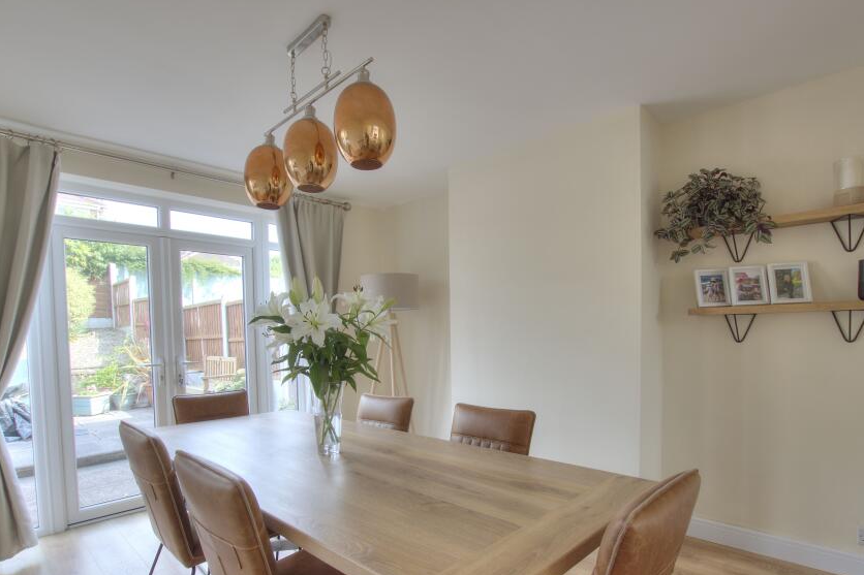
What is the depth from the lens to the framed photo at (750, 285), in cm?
240.3
